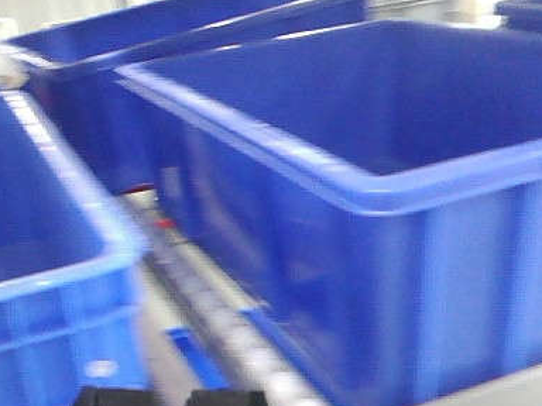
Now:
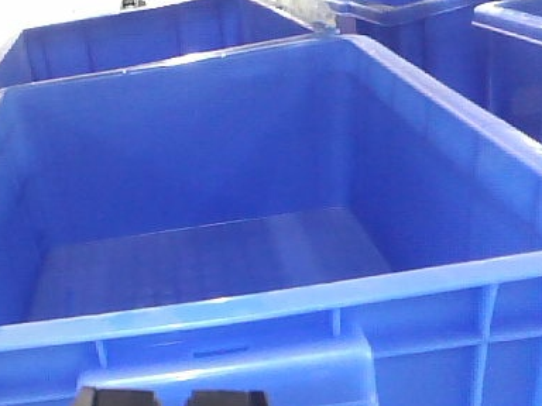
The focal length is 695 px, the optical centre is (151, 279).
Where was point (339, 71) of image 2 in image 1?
[5, 122]
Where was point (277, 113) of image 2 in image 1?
out of view
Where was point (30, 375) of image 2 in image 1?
out of view
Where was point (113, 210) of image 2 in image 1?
out of view
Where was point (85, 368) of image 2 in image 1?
out of view
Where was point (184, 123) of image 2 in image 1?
out of view
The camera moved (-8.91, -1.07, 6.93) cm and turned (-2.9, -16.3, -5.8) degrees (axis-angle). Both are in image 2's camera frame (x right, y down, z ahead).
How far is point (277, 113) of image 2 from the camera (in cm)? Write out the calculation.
Same point in image 1: out of view, so can't triangulate
Depth by eye ≈ 61.3 cm
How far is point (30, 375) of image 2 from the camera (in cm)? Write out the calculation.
Same point in image 1: out of view, so can't triangulate
Depth by eye ≈ 26.1 cm
